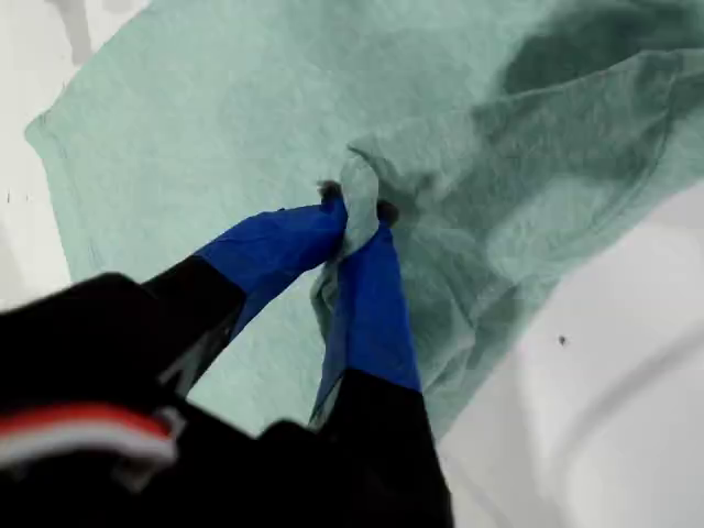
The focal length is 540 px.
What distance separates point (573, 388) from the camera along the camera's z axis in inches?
9.40

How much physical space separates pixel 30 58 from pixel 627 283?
1.460 feet

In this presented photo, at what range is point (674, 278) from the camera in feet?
0.703

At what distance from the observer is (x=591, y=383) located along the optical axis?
0.235 meters

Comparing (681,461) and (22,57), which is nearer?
(681,461)

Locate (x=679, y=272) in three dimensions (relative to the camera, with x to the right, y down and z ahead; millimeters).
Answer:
(129, 3, 213)

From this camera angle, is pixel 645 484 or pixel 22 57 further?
pixel 22 57

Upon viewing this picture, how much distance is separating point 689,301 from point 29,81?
46.3cm

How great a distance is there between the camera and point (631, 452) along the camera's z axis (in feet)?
0.758

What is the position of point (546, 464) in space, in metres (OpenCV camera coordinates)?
(0.090, 0.092, 0.249)

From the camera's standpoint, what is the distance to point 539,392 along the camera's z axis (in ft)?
0.808

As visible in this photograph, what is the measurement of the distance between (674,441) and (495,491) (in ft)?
0.271

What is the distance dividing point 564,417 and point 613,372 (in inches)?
1.18

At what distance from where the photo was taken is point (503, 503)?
26.1 centimetres

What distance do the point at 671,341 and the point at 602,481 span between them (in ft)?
0.228

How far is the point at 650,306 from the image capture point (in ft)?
0.720

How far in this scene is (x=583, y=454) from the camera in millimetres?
241

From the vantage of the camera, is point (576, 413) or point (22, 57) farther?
point (22, 57)

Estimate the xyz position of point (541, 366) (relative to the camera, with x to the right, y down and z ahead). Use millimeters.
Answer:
(87, 46, 244)

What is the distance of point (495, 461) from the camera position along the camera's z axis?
26.0 cm

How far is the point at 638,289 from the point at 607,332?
0.072 ft
